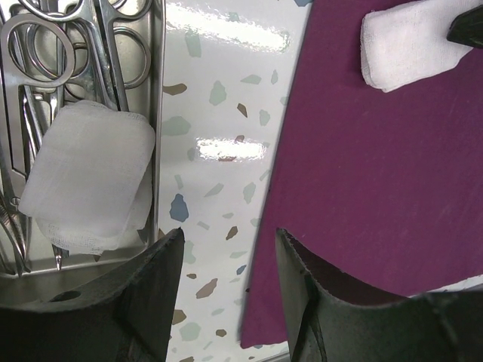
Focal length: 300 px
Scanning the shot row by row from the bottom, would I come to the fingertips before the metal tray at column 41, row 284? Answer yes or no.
no
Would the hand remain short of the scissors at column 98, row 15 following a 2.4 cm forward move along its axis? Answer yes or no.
yes
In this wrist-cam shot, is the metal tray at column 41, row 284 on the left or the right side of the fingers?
left
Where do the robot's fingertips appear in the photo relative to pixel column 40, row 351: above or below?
above
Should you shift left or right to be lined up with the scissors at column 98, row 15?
left
